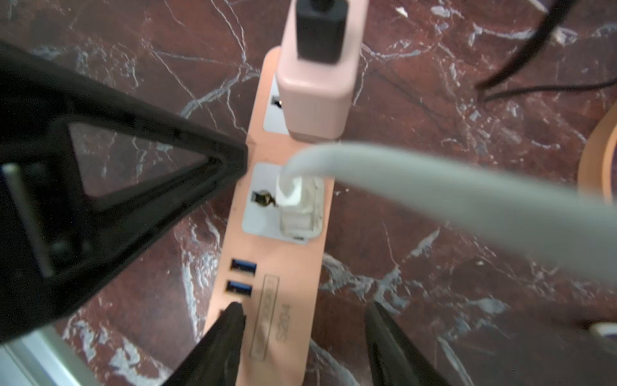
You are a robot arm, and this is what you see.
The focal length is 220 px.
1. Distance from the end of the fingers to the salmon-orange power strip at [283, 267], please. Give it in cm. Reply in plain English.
2.1 cm.
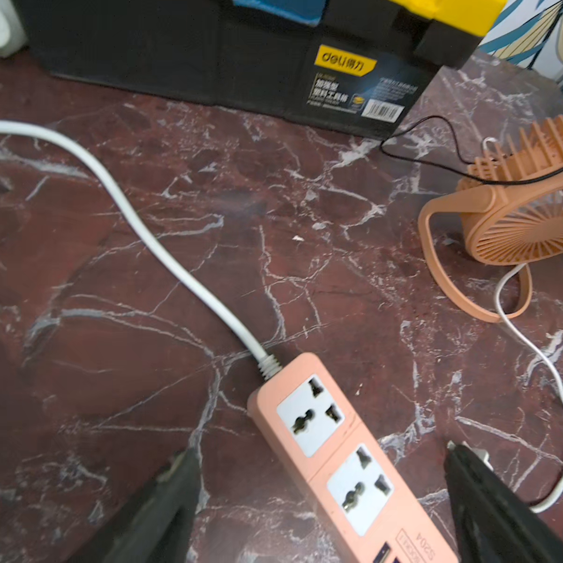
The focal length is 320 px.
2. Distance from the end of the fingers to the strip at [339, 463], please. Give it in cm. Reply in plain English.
11.0 cm.
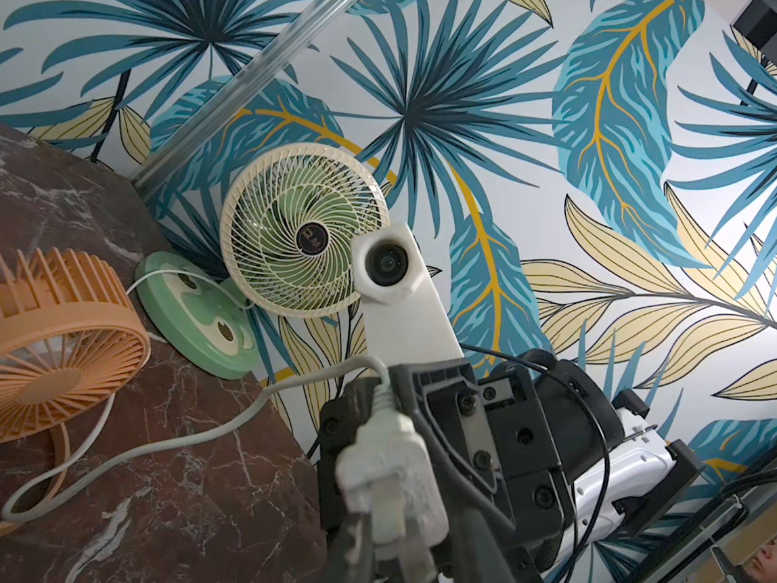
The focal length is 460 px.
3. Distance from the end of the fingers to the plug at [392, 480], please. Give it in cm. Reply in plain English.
1.1 cm.
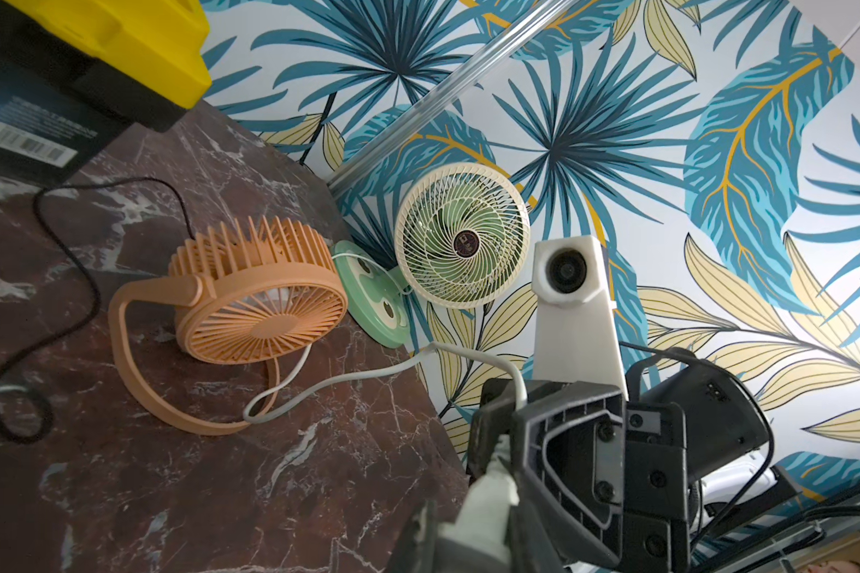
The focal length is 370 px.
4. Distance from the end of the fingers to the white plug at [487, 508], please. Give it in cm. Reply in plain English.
0.9 cm.
